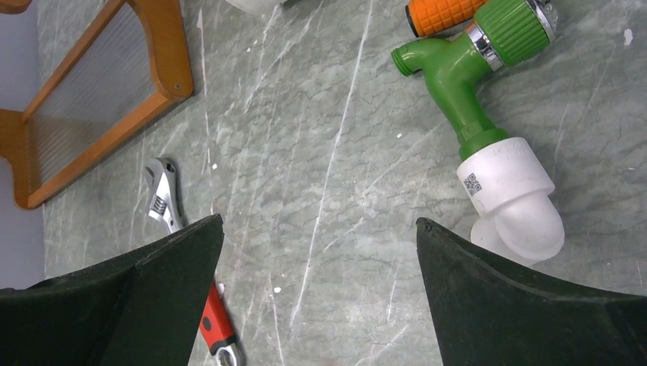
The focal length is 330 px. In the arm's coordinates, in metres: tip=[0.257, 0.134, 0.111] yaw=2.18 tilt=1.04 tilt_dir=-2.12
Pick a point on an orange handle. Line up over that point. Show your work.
Orange handle: pixel (434, 15)
Where the gripper would land: (404, 213)
Gap right in the image: about 0.032 m
Gap up in the image: about 0.121 m
Image right, in the arm's axes = (cos(yaw), sin(yaw)) = (cos(2.18), sin(2.18)) = (-0.572, 0.820)
Image up, in the arm's axes = (-sin(yaw), cos(yaw)) = (-0.820, -0.572)
Move = gap right * image right + gap up * image up = 0.032 * (-0.572, 0.820) + 0.121 * (-0.820, -0.572) = (-0.118, -0.043) m
New position = tip + move = (0.257, 0.134) + (-0.118, -0.043) = (0.139, 0.091) m
Distance to move = sqrt((-0.118)^2 + (-0.043)^2) = 0.126 m
Lined up before the move (within 0.02 m)? 0.126 >= 0.02, so no
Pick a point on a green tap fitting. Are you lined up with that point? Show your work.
Green tap fitting: pixel (508, 33)
Where the gripper would land: (404, 213)
Gap right in the image: about 0.072 m
Gap up in the image: about 0.094 m
Image right, in the arm's axes = (cos(yaw), sin(yaw)) = (cos(2.18), sin(2.18)) = (-0.572, 0.820)
Image up, in the arm's axes = (-sin(yaw), cos(yaw)) = (-0.820, -0.572)
Move = gap right * image right + gap up * image up = 0.072 * (-0.572, 0.820) + 0.094 * (-0.820, -0.572) = (-0.118, 0.005) m
New position = tip + move = (0.257, 0.134) + (-0.118, 0.005) = (0.139, 0.139) m
Distance to move = sqrt((-0.118)^2 + 0.005^2) = 0.118 m
Lined up (within 0.02 m)? 0.118 >= 0.02, so no
